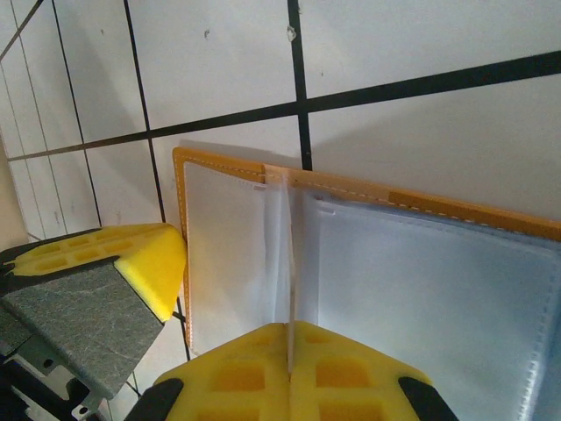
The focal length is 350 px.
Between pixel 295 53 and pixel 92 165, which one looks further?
pixel 92 165

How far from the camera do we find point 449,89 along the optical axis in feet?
0.243

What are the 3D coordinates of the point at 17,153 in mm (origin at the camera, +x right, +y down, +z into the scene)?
(-303, -70, 396)

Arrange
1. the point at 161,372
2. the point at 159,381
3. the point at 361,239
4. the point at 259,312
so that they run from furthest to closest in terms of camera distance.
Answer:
1. the point at 161,372
2. the point at 259,312
3. the point at 361,239
4. the point at 159,381

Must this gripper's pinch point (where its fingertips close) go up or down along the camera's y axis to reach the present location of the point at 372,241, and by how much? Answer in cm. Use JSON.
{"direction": "up", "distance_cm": 2.7}

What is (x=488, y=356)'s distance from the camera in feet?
0.263

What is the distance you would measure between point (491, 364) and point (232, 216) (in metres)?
0.093

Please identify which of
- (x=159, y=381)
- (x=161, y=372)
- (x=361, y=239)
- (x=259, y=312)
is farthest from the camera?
(x=161, y=372)

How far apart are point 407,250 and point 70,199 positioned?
291 mm

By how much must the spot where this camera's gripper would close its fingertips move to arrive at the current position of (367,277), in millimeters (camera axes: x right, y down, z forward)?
(23, -16, 7)

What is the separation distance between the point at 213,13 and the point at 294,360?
0.114 meters

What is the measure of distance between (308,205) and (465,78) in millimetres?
54

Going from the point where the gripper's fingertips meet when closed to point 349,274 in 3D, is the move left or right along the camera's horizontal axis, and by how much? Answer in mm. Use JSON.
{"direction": "right", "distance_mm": 19}

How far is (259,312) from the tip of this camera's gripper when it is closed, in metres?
0.043

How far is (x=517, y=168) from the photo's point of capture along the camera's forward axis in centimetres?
6.9

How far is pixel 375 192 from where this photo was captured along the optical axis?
92 millimetres

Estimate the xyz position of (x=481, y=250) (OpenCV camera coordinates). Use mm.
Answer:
(45, 8, 77)

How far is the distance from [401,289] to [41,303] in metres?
0.115

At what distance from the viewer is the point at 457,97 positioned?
73 mm

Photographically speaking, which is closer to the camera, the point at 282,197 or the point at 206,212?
the point at 282,197

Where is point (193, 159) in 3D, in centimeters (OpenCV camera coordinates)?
(-3.7, -2.3, 14.7)

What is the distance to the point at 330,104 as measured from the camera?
3.76 inches

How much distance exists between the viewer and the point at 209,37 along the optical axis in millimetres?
123

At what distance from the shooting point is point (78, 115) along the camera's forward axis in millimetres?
234

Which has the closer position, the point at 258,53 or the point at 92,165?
the point at 258,53

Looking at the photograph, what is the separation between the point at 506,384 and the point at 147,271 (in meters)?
0.120

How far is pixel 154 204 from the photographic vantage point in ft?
0.603
